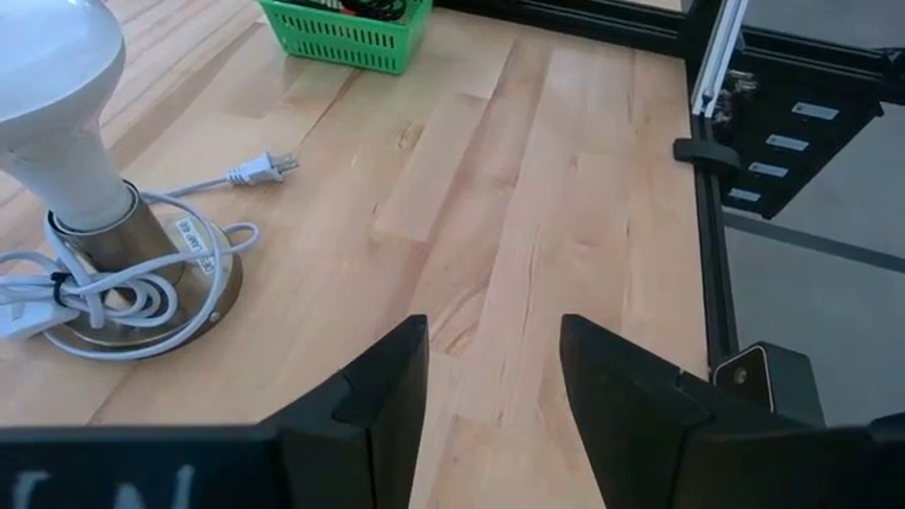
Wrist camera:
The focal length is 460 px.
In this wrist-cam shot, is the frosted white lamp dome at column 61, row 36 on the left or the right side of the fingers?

Left.

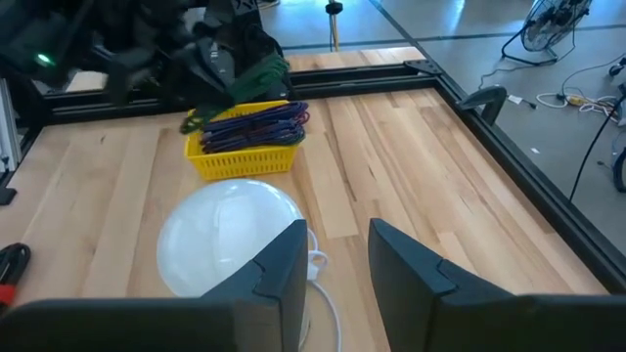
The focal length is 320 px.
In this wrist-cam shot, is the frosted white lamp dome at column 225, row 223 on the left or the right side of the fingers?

Left.

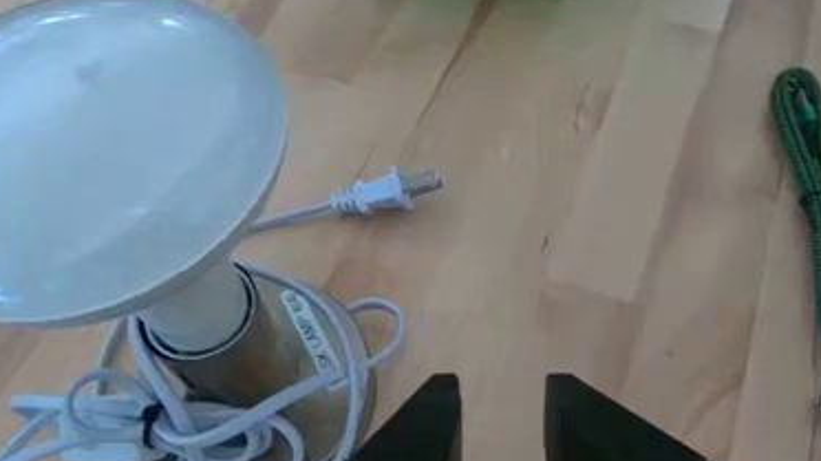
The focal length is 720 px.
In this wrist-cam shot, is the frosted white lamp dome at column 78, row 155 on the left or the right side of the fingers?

Left.

